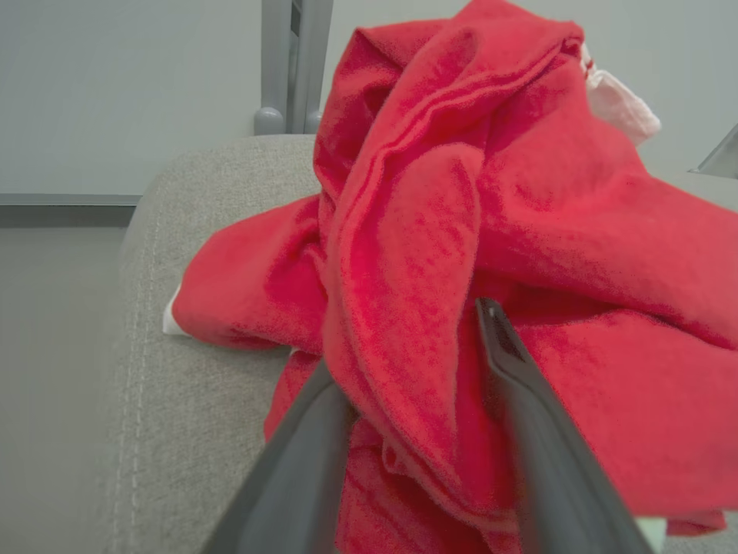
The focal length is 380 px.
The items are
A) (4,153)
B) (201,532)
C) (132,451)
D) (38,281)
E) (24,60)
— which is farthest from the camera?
(38,281)

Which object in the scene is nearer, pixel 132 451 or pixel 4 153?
pixel 132 451

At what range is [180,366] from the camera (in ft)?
0.585

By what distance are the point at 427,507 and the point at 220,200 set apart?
8.31 inches

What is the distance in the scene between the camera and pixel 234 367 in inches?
6.83

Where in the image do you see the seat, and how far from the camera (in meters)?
[191, 385], 0.172 meters

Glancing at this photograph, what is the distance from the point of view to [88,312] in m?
0.549

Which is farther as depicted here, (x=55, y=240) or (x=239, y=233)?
(x=55, y=240)

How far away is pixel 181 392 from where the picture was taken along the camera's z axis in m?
0.170

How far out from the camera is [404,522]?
121 millimetres

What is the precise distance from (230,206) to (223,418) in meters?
0.134

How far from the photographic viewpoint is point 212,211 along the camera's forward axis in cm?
24.3

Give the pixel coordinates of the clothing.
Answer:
(459, 191)

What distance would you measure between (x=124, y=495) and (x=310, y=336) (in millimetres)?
99

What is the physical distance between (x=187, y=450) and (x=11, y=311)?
545mm

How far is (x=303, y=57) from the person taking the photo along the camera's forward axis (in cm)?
50.6

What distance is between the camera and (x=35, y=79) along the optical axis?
1.500ft

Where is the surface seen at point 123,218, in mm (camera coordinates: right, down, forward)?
(-407, -97, 668)

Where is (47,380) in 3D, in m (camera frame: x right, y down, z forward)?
(-0.383, 0.124, 0.481)
